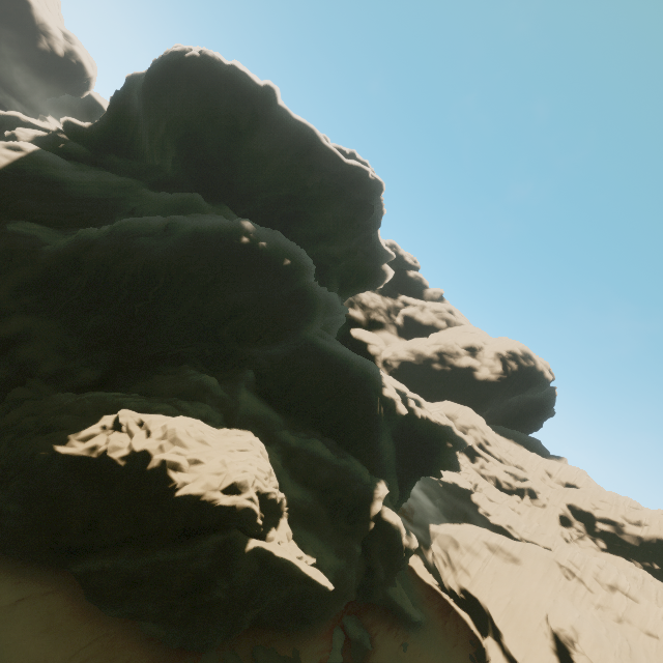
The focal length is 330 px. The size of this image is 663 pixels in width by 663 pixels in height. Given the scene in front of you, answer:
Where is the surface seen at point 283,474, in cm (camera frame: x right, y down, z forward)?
(-339, 1011, 2336)

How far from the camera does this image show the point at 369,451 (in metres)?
34.8

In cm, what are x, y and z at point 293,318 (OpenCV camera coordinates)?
(-367, -126, 3222)

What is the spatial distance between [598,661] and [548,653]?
437 centimetres

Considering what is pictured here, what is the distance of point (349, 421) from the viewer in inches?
1399

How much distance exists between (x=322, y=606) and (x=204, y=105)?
5370cm

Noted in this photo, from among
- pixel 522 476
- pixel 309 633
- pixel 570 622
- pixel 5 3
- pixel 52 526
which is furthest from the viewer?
pixel 5 3

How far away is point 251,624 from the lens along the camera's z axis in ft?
70.3

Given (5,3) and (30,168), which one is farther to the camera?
(5,3)

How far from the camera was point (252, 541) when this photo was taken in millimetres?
16047

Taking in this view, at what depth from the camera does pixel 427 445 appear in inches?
1658

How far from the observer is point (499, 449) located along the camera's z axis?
218 ft

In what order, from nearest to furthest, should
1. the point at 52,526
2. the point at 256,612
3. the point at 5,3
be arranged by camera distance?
the point at 52,526
the point at 256,612
the point at 5,3

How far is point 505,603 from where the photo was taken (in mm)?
36594

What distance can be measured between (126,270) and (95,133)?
35.2 metres

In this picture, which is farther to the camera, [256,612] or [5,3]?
[5,3]

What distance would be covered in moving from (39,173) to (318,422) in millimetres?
39949

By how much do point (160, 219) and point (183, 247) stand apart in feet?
25.8

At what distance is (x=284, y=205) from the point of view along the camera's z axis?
45000mm

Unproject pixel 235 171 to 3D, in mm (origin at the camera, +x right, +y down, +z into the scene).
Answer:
(-13062, -21817, 45188)

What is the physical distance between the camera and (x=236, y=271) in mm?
28656

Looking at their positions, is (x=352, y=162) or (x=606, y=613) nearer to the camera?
(x=606, y=613)

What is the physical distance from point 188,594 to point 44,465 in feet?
28.0
